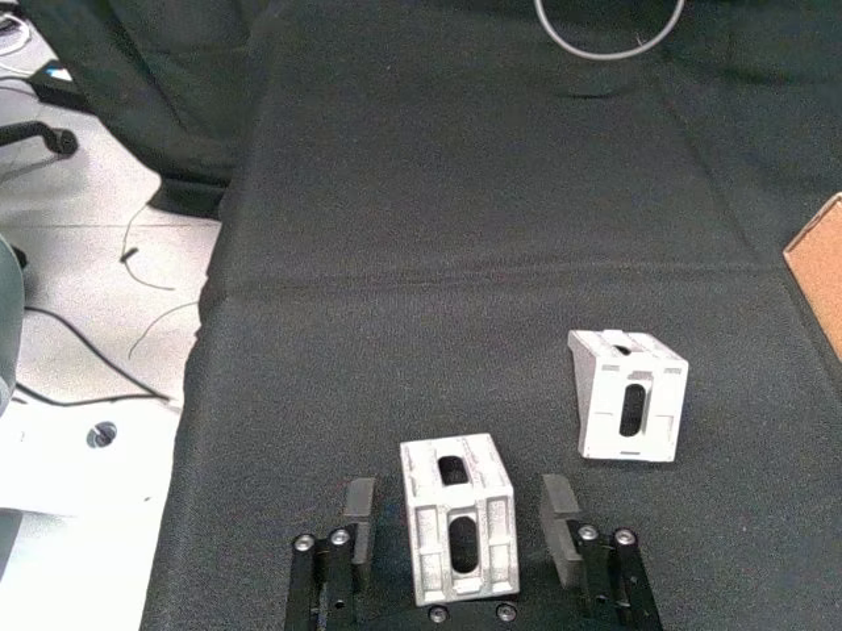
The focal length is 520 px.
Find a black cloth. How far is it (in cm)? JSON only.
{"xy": [457, 193], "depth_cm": 26.7}
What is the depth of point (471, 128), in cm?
29.2
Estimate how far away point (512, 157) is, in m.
0.280
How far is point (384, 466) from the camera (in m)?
0.195
